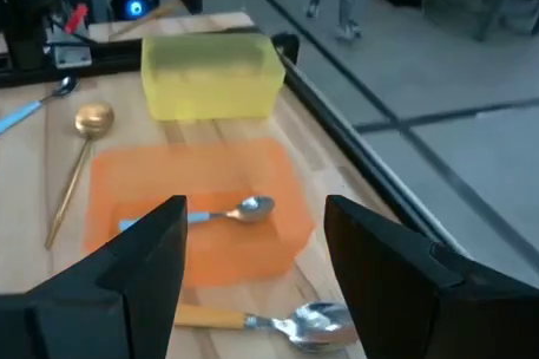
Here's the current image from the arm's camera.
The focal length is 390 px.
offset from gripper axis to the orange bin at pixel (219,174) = Left by 0.021 m / down by 0.120 m
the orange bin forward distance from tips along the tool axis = 0.292 m
